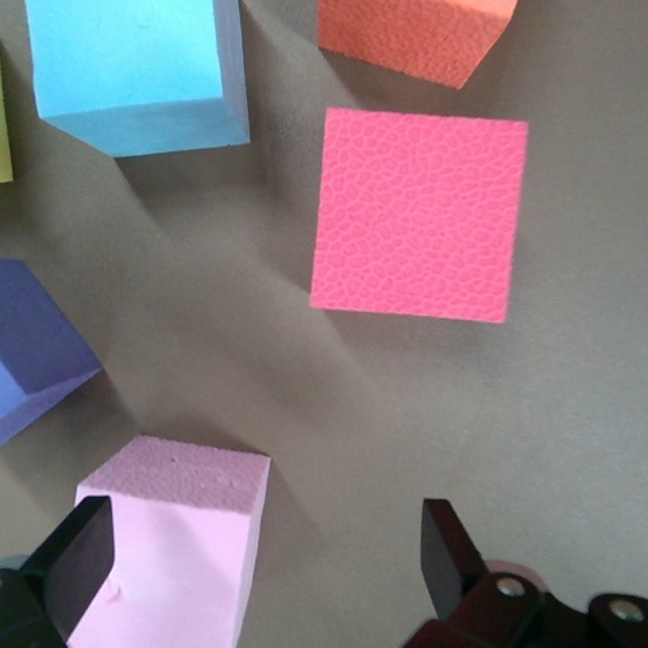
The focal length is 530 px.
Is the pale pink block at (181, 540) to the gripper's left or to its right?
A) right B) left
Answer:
B
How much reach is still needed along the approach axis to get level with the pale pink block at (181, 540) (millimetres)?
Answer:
7 millimetres
